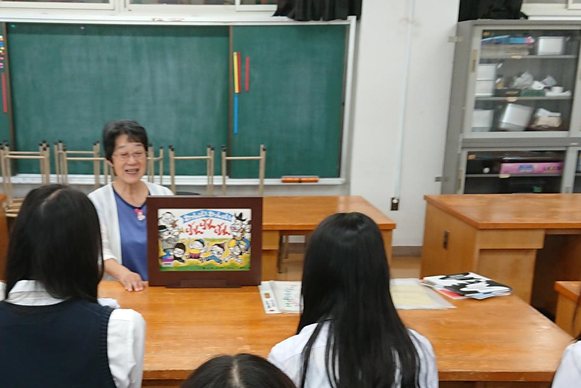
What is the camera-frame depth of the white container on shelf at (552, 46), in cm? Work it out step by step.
Opposite edges: (536, 46), (565, 46)
Actual size parallel to the image plane ≈ 20.6 cm
Size in the image = 565 - 536 = 29 px
Focal length ≈ 750 px
Distance = focal length * actual size / size in the image = 750 * 20.6 / 29 = 532.8 cm
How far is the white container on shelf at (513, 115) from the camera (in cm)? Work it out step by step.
Opposite edges: (499, 117), (531, 117)
Actual size parallel to the image plane ≈ 23.3 cm
Size in the image = 531 - 499 = 32 px
Distance = focal length * actual size / size in the image = 750 * 23.3 / 32 = 546.1 cm
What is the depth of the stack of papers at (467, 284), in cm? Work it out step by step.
Opposite edges: (424, 283), (510, 287)
Actual size parallel to the image plane ≈ 29.2 cm
Size in the image = sqrt((510 - 424)^2 + (287 - 283)^2) = 86 px
Distance = focal length * actual size / size in the image = 750 * 29.2 / 86 = 254.7 cm
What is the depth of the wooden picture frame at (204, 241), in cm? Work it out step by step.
Opposite edges: (147, 241), (261, 241)
Actual size parallel to the image plane ≈ 37.2 cm
Size in the image = 261 - 147 = 114 px
Distance = focal length * actual size / size in the image = 750 * 37.2 / 114 = 244.7 cm
